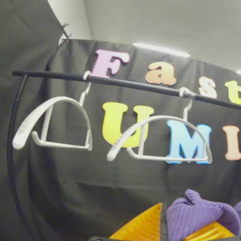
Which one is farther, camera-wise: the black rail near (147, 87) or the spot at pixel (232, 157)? spot at pixel (232, 157)
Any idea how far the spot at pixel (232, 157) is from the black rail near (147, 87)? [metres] 0.908
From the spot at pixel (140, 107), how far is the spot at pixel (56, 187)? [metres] 0.818
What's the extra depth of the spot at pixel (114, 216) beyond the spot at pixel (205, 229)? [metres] 0.704
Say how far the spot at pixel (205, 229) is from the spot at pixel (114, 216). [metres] 0.899
